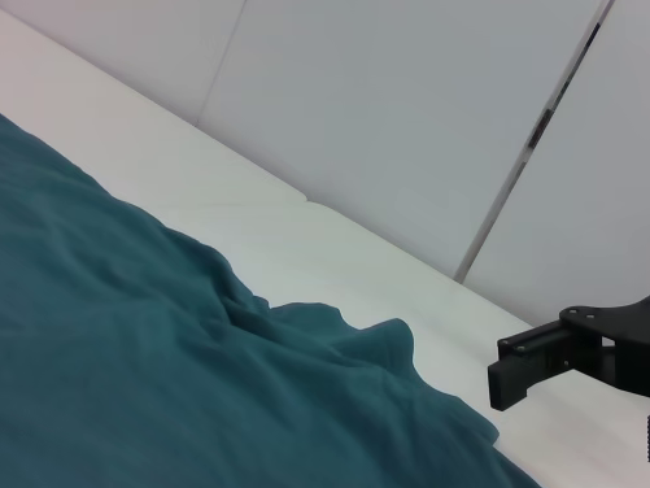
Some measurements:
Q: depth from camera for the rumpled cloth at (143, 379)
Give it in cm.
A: 39.3 cm.
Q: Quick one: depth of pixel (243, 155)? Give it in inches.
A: 38.1 in.
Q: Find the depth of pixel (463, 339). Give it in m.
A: 0.690 m.
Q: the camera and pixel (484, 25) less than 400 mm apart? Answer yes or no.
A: No.
